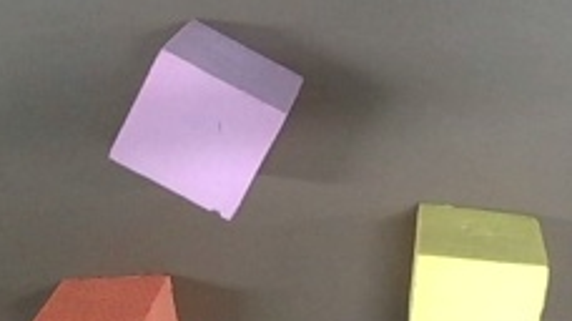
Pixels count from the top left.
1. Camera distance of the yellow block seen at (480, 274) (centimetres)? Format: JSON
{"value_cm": 45.4}
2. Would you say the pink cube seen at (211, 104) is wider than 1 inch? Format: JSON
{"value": true}
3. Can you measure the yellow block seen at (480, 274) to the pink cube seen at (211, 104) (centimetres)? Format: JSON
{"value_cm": 14.7}
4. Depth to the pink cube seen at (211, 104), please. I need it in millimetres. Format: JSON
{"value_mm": 435}
